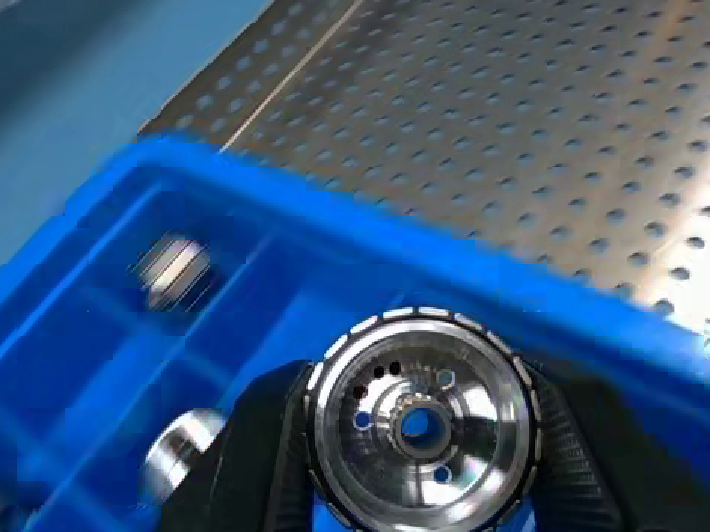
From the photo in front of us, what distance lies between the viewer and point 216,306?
0.204m

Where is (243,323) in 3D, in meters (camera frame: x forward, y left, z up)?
(0.215, 0.040, -0.021)

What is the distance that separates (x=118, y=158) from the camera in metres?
0.232

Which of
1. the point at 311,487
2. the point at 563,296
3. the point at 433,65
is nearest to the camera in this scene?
the point at 311,487

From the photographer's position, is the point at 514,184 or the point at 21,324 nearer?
the point at 21,324

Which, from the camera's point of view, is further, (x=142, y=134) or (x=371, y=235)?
(x=142, y=134)

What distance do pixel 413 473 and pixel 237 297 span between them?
0.437 ft

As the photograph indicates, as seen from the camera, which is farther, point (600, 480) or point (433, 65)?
point (433, 65)

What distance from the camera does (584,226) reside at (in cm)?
23.7

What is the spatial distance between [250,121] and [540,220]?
0.570 ft

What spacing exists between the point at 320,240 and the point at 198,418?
71 millimetres

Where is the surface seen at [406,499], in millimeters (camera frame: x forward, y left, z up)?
(88, -8, -35)

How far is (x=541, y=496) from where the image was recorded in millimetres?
85

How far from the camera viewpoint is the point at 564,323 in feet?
0.473

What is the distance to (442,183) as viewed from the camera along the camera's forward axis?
0.269m

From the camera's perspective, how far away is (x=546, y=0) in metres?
0.329

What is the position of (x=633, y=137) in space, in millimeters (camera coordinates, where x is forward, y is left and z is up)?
(258, -120, 55)

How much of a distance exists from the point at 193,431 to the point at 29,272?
0.273ft

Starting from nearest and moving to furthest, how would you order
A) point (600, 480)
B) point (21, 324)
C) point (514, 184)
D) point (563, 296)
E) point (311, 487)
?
point (600, 480)
point (311, 487)
point (563, 296)
point (21, 324)
point (514, 184)

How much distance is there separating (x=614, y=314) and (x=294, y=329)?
122 millimetres

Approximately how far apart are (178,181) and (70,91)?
0.243 m

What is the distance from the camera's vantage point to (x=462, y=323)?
92 millimetres

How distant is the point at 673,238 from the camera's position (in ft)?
0.738
